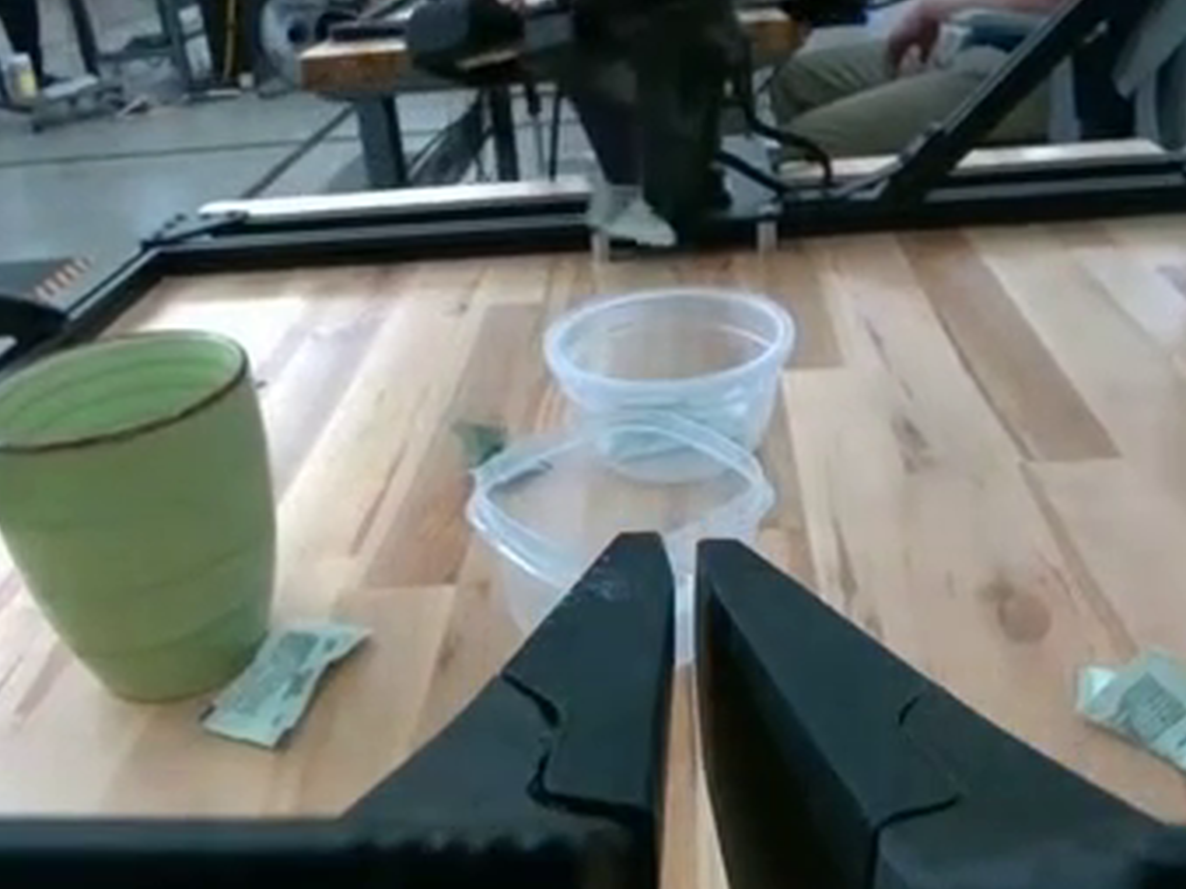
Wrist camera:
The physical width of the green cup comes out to 8.1 centimeters.
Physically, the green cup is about 12.8 centimeters in length.
